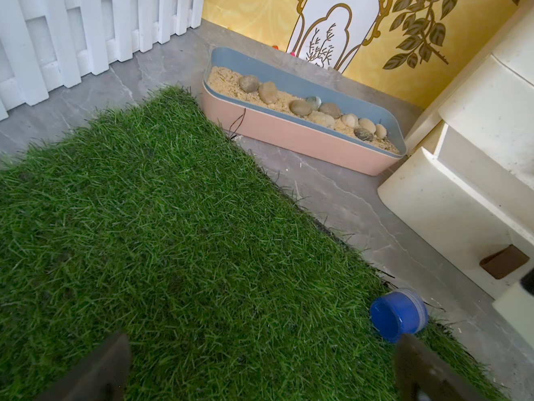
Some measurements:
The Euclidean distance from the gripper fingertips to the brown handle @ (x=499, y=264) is 320 mm.
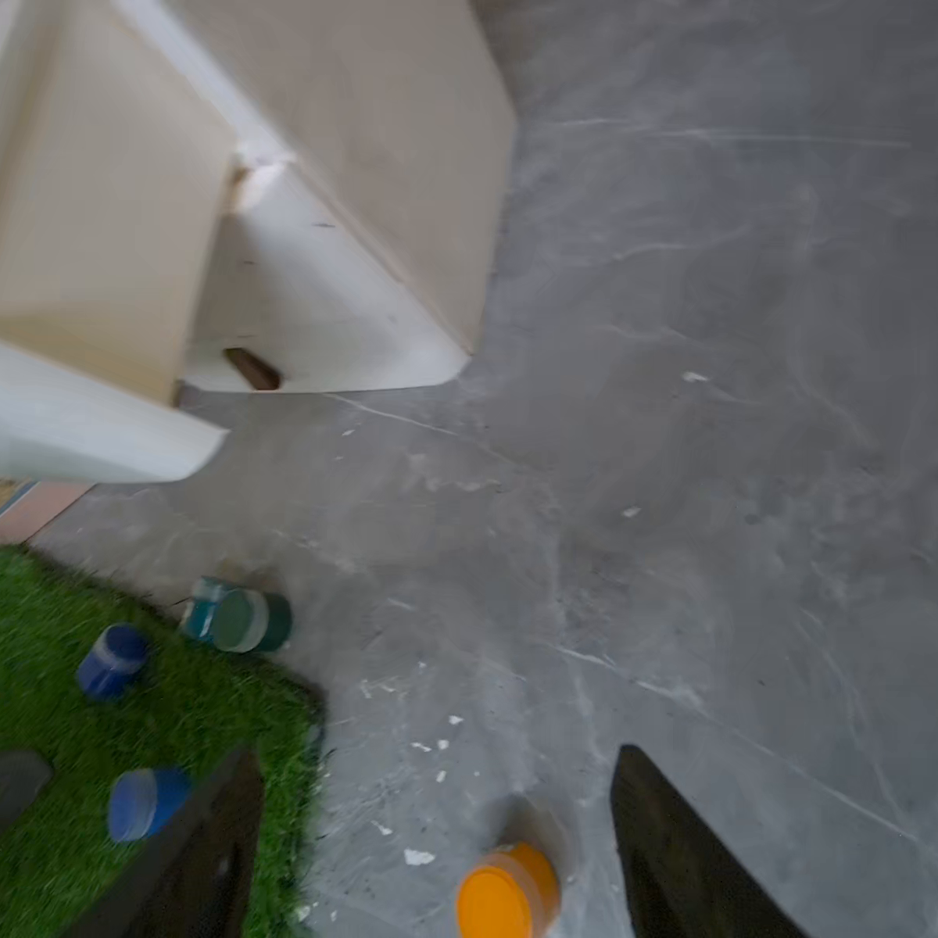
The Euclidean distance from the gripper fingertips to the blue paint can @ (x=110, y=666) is 342 mm.
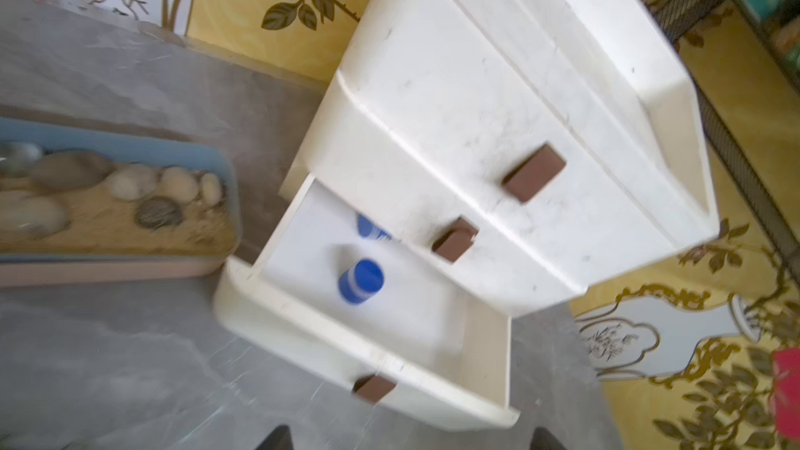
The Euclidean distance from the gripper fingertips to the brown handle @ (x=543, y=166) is 168 mm.
